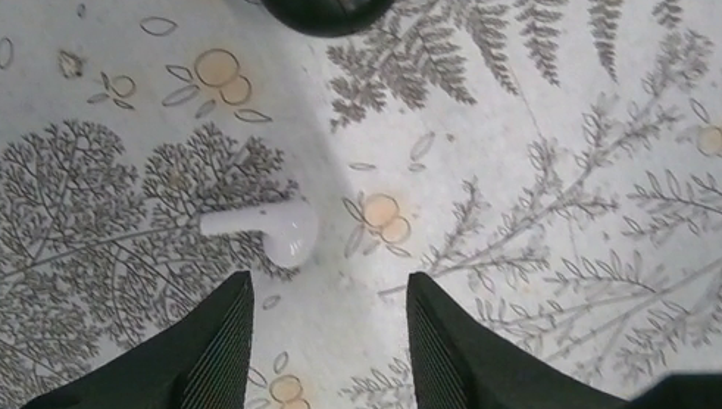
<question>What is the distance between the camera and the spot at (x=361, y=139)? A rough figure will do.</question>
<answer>18 cm</answer>
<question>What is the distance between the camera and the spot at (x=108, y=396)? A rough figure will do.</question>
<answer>7 cm</answer>
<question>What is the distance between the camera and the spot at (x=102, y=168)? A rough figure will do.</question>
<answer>17 cm</answer>
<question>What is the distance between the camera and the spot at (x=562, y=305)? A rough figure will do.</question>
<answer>20 cm</answer>
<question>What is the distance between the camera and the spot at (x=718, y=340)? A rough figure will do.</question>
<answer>21 cm</answer>
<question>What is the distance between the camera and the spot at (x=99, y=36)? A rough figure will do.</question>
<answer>16 cm</answer>
